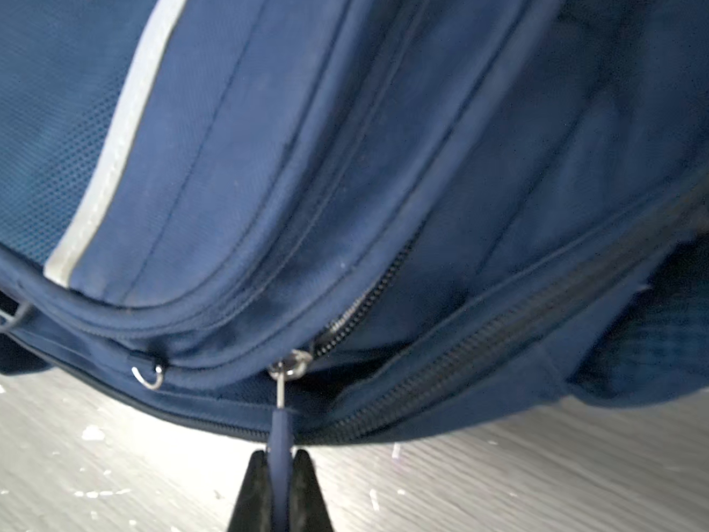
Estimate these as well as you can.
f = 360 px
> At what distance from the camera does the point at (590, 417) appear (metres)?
I'd estimate 0.150 m.
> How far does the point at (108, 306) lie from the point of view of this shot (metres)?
Estimated at 0.085 m.
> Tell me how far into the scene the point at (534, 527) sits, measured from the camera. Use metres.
0.149 m or so.
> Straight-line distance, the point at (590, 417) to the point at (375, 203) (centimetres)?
I get 12.2 cm.
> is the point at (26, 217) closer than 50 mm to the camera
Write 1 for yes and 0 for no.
0
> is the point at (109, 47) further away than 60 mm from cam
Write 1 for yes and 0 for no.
1
